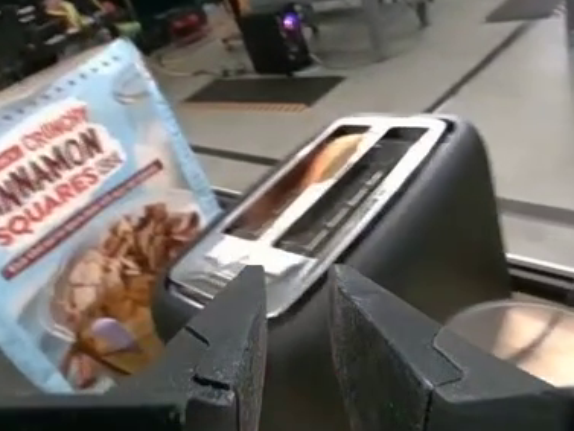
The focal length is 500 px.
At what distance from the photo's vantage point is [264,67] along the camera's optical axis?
3705 mm

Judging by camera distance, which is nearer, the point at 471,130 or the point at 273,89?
the point at 471,130

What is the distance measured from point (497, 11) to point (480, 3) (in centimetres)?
26.2

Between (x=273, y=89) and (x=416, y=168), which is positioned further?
(x=273, y=89)

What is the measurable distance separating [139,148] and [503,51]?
2.842m

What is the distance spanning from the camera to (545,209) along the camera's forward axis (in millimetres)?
1687

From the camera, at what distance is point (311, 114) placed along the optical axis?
9.628 ft

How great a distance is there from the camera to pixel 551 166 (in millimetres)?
1852

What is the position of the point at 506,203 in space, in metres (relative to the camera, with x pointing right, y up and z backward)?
(0.768, 0.044, -1.779)

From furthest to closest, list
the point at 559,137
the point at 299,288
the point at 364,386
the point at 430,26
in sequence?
1. the point at 430,26
2. the point at 559,137
3. the point at 299,288
4. the point at 364,386

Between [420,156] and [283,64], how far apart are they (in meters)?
3.418

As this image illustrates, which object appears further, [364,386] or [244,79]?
[244,79]

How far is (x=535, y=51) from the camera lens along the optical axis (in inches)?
104.59

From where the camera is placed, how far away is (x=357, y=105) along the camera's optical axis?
2.844 metres

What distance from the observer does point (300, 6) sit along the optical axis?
3426mm

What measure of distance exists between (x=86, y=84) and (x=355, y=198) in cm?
21.6

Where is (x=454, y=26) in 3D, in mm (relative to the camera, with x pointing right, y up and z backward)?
(1107, 1253, -3315)

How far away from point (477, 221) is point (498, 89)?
237.7 cm

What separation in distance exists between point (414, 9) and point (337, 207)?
12.150 feet

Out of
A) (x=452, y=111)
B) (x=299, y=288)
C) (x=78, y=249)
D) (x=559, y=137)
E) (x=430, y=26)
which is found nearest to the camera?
(x=299, y=288)

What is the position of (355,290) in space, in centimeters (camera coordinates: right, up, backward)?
(1.2, -1.3, -9.1)

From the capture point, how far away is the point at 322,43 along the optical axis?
3833 millimetres

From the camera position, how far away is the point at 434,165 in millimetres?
319
